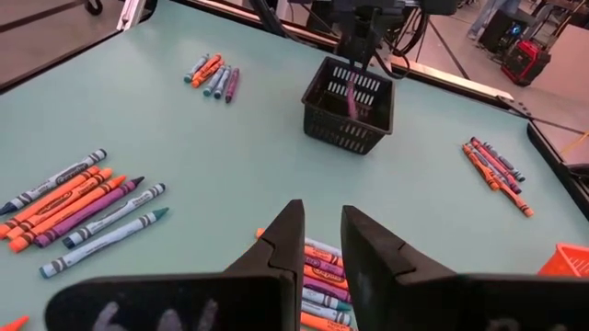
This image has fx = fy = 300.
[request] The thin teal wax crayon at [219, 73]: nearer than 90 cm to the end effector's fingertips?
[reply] yes
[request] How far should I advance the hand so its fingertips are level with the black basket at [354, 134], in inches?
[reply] Still 10.2 in.
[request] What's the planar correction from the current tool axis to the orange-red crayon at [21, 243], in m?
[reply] It's 0.208 m left and 0.069 m down.
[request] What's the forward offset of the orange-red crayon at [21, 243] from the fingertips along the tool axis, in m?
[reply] 0.081 m in the pointing direction.
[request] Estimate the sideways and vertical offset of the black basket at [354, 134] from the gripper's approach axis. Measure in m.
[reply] Go 0.055 m right and 0.035 m down.
